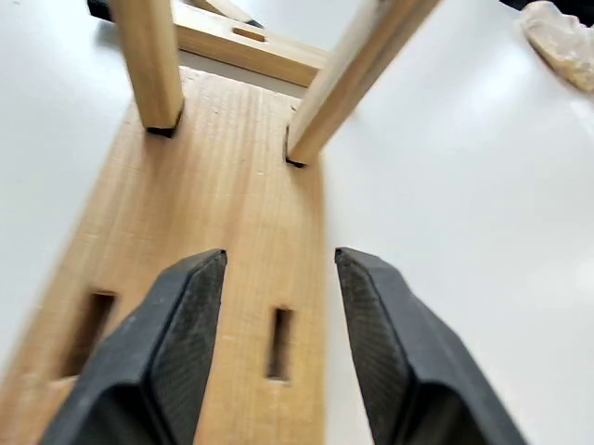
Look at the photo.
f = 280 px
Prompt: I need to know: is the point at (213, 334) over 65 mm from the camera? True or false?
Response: true

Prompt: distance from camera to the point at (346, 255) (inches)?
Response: 3.5 in

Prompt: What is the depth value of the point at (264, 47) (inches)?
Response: 9.0 in

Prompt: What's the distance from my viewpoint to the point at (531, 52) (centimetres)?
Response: 47.2 cm

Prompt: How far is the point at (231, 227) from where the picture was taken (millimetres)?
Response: 143 mm

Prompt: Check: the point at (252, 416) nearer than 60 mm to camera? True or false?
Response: false

